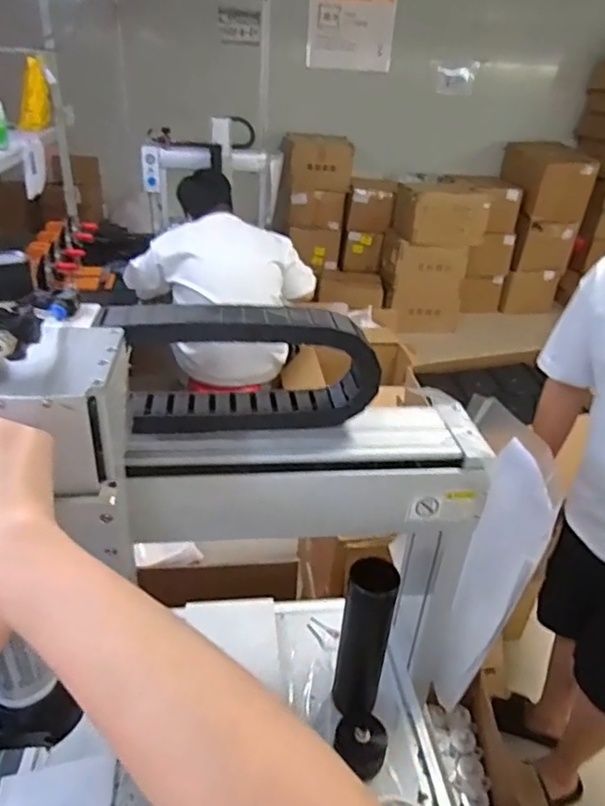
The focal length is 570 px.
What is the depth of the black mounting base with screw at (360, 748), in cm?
63.3
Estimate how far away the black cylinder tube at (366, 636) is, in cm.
63.2
